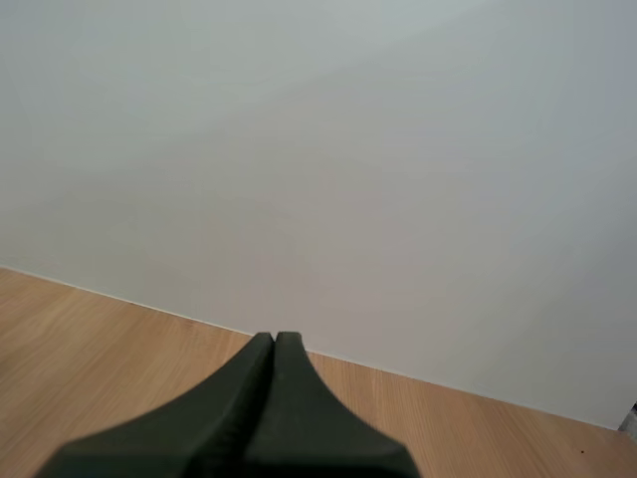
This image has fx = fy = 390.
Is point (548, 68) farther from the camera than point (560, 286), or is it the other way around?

Point (560, 286)

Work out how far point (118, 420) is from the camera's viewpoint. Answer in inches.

11.5in

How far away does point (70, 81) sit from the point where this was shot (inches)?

14.1in

